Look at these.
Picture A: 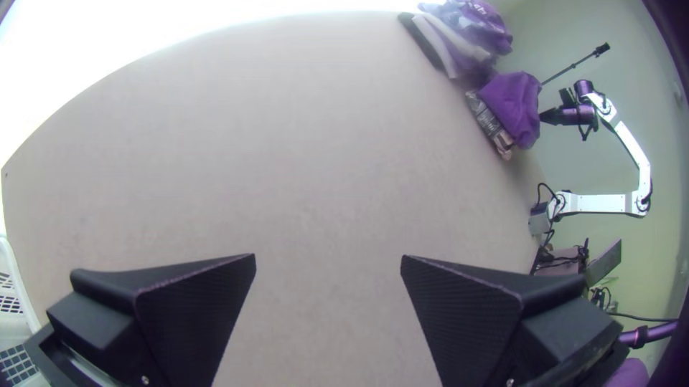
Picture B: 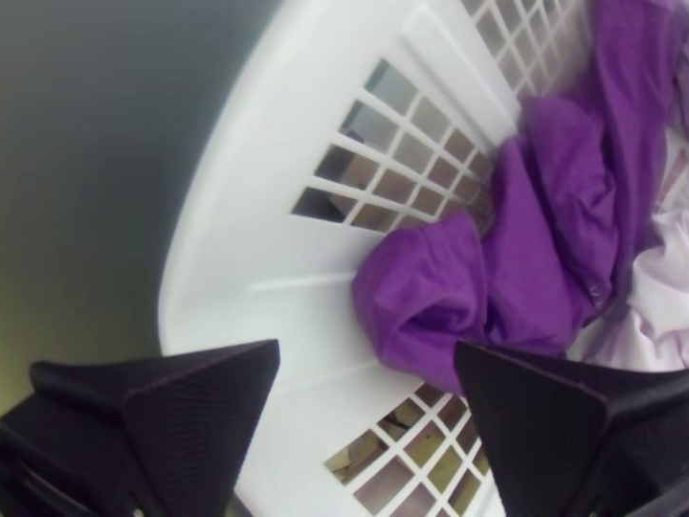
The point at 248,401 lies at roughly 4 inches from the camera.
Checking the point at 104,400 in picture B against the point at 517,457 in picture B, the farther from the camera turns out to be the point at 517,457 in picture B.
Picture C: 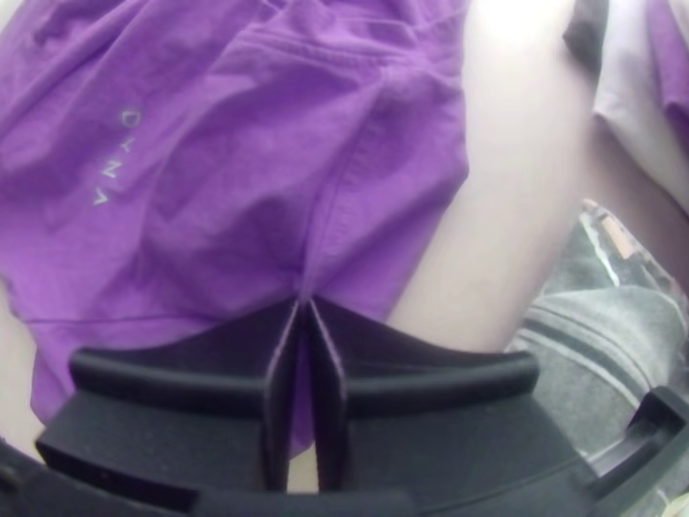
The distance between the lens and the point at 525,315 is 4 inches.
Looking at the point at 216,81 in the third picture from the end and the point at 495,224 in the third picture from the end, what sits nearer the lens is the point at 216,81 in the third picture from the end.
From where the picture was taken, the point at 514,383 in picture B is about 3 inches away.
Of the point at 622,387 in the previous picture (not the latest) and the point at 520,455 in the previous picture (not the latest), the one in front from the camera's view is the point at 622,387 in the previous picture (not the latest).
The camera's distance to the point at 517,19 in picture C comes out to 5 inches.
